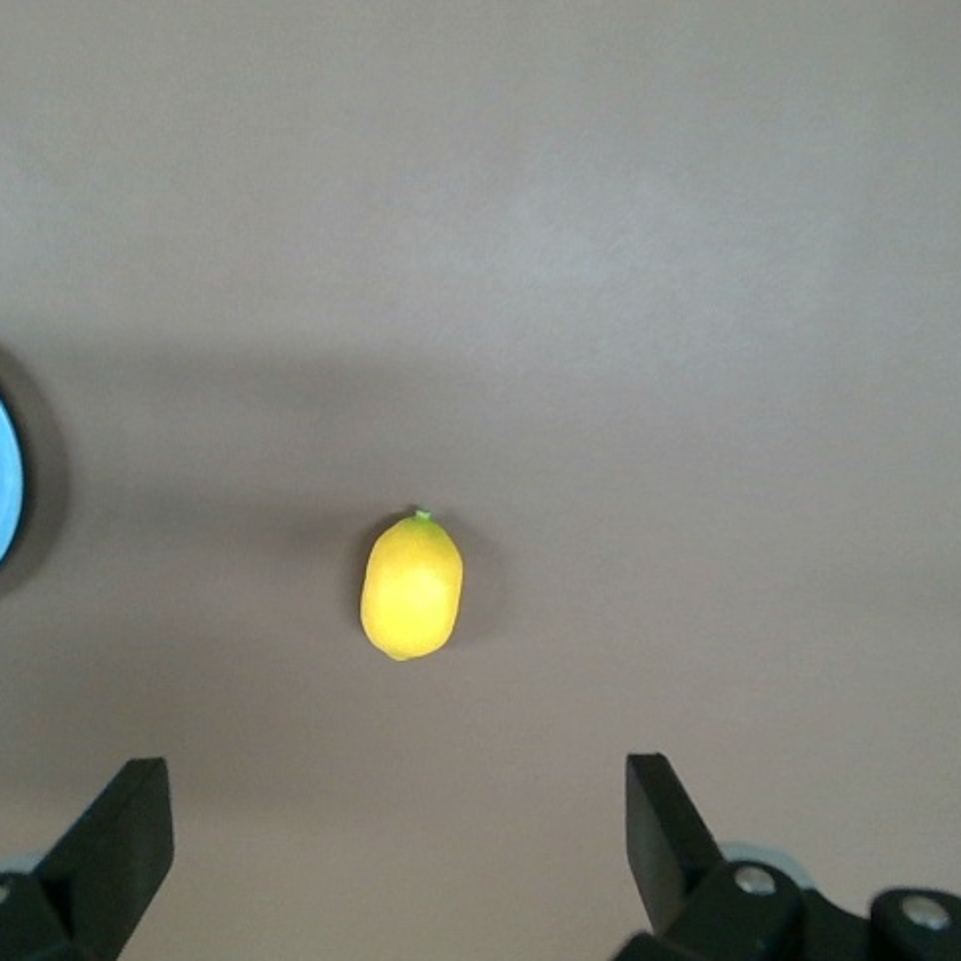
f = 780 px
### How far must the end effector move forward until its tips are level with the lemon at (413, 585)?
0.277 metres.

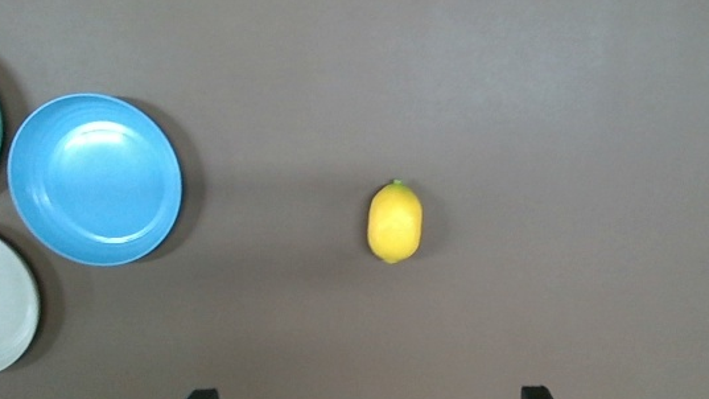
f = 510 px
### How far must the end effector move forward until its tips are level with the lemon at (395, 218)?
0.377 metres.

